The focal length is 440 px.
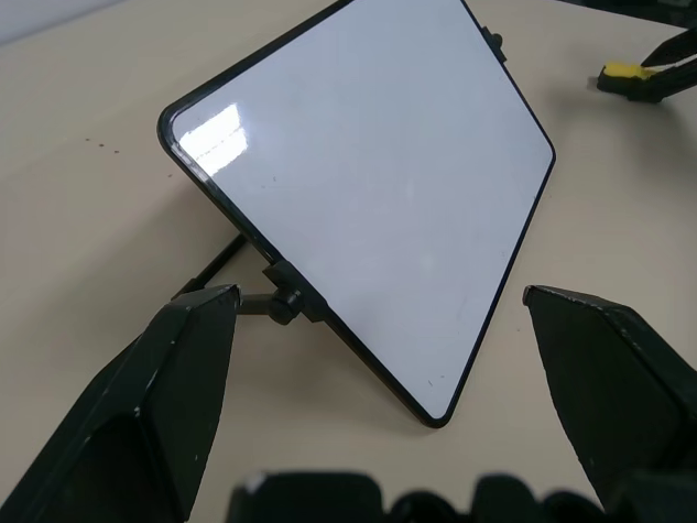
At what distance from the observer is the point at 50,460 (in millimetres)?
54

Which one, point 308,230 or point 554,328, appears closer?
point 554,328

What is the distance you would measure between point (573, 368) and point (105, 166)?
35.8 cm

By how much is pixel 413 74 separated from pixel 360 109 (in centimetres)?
5.5

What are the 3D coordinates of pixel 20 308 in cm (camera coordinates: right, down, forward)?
(-19.9, 2.9, 26.1)

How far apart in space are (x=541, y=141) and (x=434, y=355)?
20.8 cm

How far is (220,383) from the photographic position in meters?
0.087

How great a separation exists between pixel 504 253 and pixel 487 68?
0.133 meters

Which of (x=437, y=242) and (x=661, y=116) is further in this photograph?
(x=661, y=116)

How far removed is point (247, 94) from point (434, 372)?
155 millimetres

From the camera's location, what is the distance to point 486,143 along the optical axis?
283mm

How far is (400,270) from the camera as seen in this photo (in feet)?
0.708

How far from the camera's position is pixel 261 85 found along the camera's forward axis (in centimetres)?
18.1

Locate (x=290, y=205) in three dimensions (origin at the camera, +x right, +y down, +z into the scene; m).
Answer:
(-0.024, -0.023, 0.181)

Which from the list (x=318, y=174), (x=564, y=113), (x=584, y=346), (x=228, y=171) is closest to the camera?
(x=584, y=346)

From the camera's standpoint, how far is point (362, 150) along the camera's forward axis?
21.3cm

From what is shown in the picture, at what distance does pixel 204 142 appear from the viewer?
0.162 meters

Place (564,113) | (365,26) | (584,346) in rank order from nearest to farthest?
(584,346), (365,26), (564,113)

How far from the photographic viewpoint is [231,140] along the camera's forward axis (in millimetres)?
169

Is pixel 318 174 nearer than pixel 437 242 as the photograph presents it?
Yes

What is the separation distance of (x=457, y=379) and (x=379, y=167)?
11.6 centimetres

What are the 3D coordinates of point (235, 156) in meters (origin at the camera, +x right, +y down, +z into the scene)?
(-0.044, -0.041, 0.169)

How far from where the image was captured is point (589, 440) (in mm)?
77
